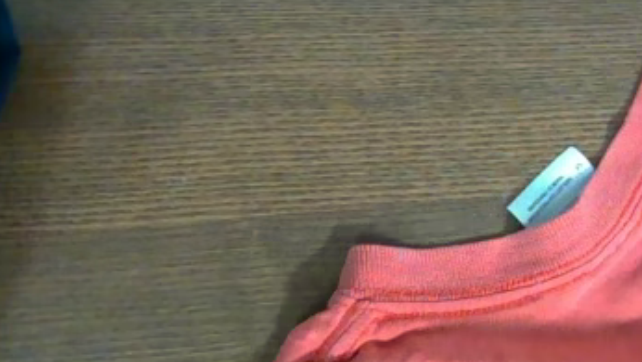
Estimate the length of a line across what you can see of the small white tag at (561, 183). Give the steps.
Physical size ≈ 3.3 cm
Edges: (522, 223), (585, 160)
Apparent size = √((585 − 522)² + (223 − 160)²) = 89 px
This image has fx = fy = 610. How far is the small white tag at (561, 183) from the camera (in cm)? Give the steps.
Depth = focal length × physical size ÷ apparent size = 610 × 3.3 ÷ 89 = 22.6 cm
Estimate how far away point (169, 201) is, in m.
0.207
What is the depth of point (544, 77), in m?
0.219
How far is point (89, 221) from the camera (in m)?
0.205
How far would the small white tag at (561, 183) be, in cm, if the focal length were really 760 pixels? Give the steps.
Depth = focal length × physical size ÷ apparent size = 760 × 3.3 ÷ 89 = 28.2 cm
